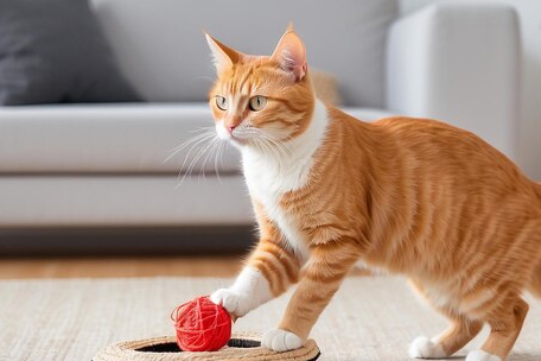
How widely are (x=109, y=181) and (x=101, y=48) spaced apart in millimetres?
653

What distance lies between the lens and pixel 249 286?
1.67 meters

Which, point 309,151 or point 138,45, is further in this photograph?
point 138,45

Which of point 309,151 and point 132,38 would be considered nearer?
point 309,151

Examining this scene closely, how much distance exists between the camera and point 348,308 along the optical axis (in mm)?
2365

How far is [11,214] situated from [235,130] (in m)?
1.57

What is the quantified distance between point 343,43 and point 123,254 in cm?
108

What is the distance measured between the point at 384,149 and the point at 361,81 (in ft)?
6.26

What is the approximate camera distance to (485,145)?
1.79 metres

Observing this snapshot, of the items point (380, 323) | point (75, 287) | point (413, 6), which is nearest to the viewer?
point (380, 323)

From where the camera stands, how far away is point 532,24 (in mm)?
4067

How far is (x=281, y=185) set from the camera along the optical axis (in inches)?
66.2

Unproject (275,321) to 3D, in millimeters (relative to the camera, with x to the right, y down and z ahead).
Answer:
(12, 305, 2224)

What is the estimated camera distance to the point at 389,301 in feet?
8.07

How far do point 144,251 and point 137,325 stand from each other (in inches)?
52.7

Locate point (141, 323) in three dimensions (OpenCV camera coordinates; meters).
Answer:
(-0.27, 0.30, 2.18)

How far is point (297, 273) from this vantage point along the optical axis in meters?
1.76

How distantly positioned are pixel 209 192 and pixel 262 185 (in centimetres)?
132

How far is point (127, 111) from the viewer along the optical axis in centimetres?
298

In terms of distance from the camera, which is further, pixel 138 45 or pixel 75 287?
pixel 138 45

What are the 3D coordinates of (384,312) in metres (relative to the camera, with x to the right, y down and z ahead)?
(0.26, 0.30, 2.30)

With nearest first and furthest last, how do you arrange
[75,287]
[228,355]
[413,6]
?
[228,355], [75,287], [413,6]

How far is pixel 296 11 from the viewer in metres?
3.67
